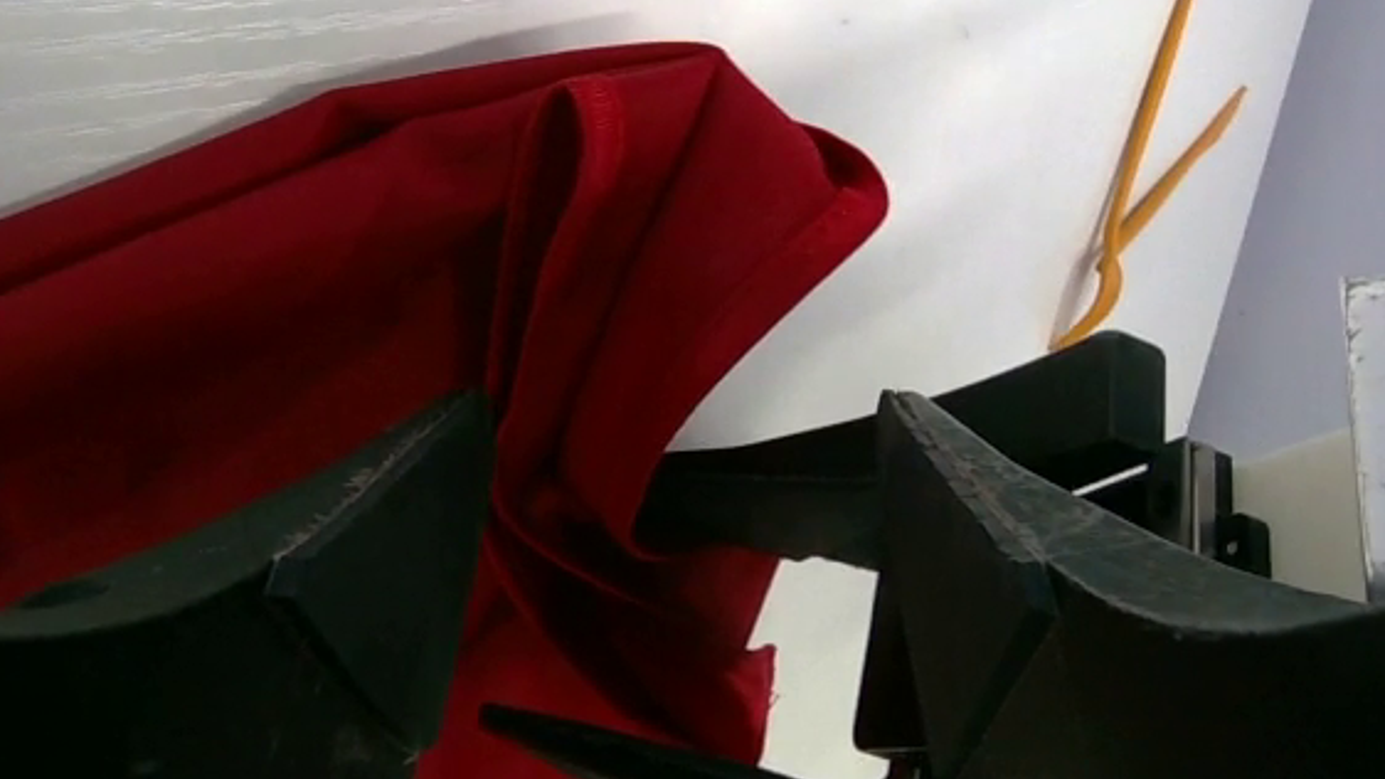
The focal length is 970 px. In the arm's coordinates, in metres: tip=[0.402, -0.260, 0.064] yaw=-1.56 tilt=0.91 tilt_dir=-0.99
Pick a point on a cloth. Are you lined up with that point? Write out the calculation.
Cloth: at (563, 235)
Going straight down, the gripper lands at: (552, 339)
Offset right in the picture ≈ -0.001 m
Offset up in the picture ≈ 0.022 m
Picture right, in the arm's axes = (cos(yaw), sin(yaw)) = (cos(-1.56), sin(-1.56)) = (0.011, -1.000)
Picture up, in the arm's axes = (-sin(yaw), cos(yaw)) = (1.000, 0.011)
Move = offset right × picture right + offset up × picture up = -0.001 × (0.011, -1.000) + 0.022 × (1.000, 0.011) = (0.022, 0.001) m
Goal = tip + move = (0.402, -0.260) + (0.022, 0.001) = (0.424, -0.259) m
Distance to move = √(0.022² + 0.001²) = 0.022 m
Lined up (within 0.02 m)? 0.022 ≥ 0.02, so no
